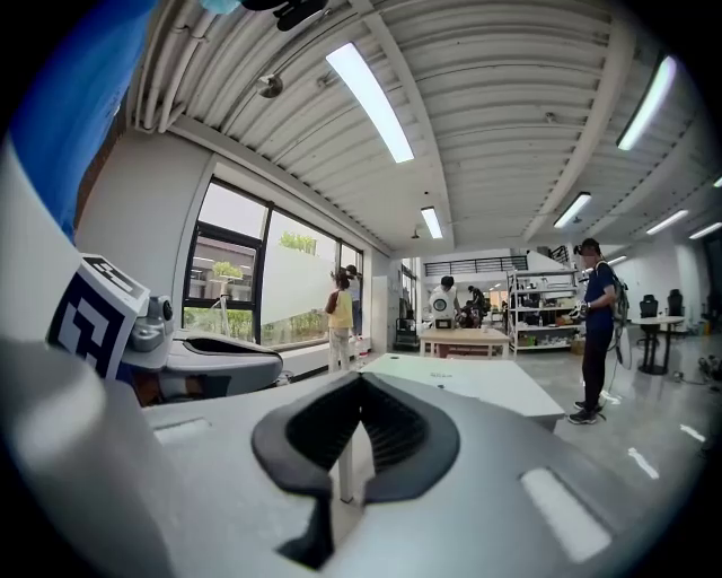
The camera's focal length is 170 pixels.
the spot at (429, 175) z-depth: 202.4 centimeters.
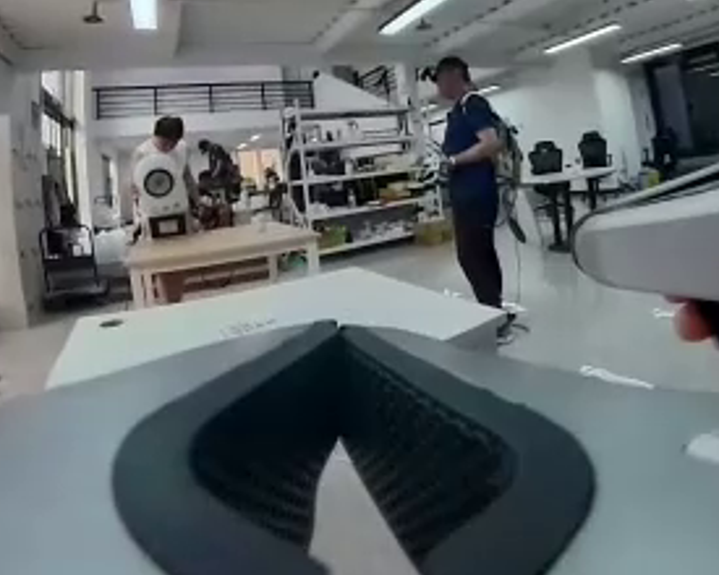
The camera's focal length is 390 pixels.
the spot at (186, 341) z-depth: 80.2 centimeters.
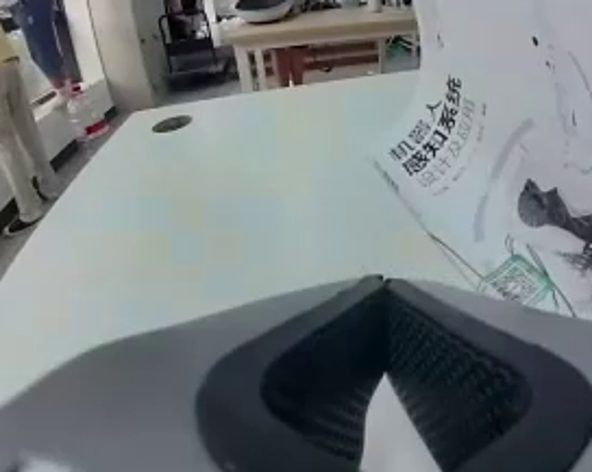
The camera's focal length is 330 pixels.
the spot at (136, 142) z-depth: 42.6 centimeters.
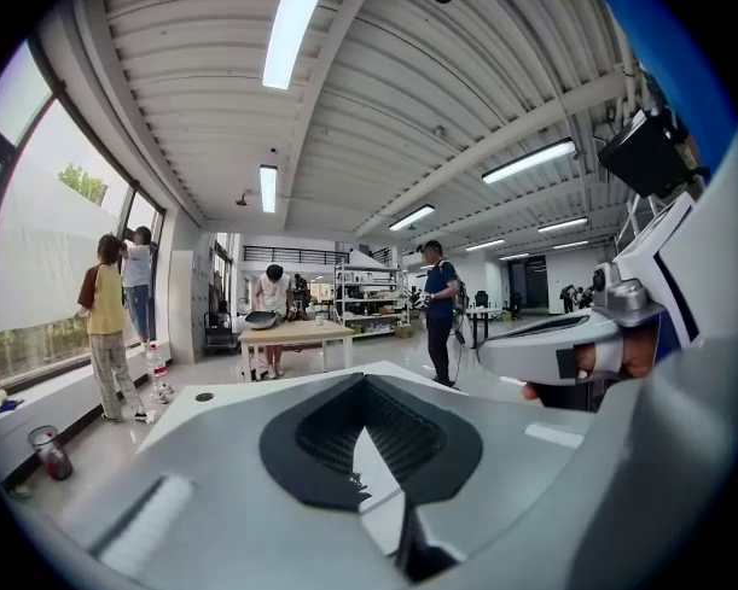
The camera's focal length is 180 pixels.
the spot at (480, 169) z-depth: 216.0 centimeters.
